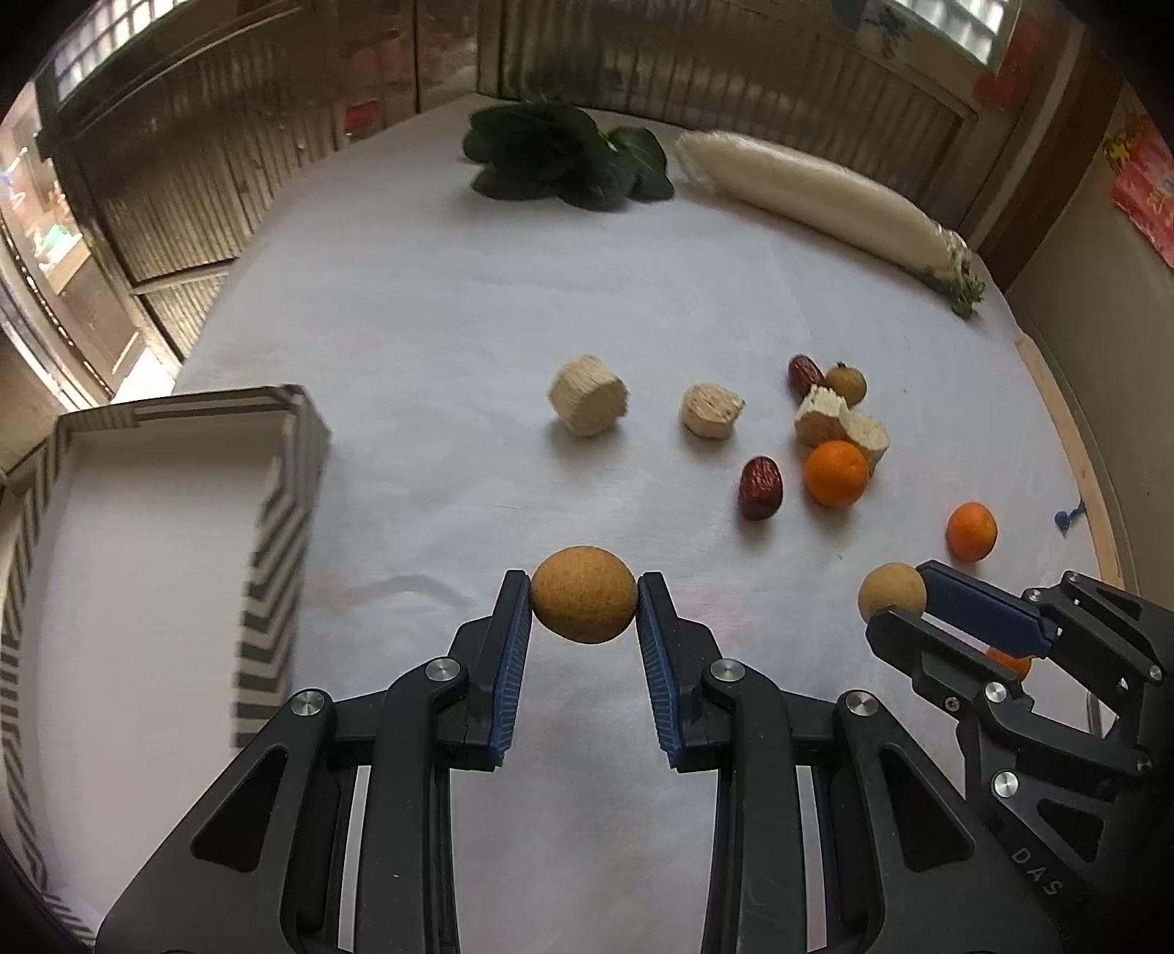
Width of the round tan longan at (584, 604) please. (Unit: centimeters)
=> 2.7 cm, roughly.
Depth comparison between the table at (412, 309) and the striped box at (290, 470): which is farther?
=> The table, it's more distant.
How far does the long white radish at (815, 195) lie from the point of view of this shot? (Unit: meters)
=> Close to 0.290 m.
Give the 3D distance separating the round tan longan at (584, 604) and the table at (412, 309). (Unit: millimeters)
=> Close to 198 mm.
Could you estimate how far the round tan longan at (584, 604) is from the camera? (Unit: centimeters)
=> Roughly 10.9 cm.
